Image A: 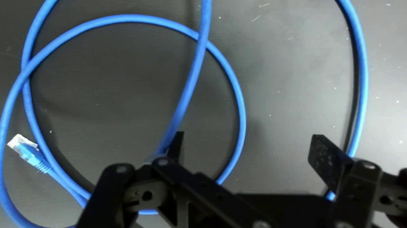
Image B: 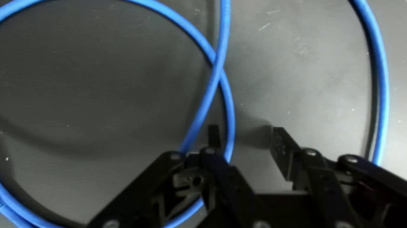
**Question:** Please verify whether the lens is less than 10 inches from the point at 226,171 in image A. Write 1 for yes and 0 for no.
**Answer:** 1

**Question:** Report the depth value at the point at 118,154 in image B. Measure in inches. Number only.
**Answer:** 6.8

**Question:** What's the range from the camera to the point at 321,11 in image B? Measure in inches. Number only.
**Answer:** 6.4

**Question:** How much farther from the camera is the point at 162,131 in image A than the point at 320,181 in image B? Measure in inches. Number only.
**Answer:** 4.7

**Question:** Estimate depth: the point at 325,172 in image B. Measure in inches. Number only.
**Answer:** 4.0

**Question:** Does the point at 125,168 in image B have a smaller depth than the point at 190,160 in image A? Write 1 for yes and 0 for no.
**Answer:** 1

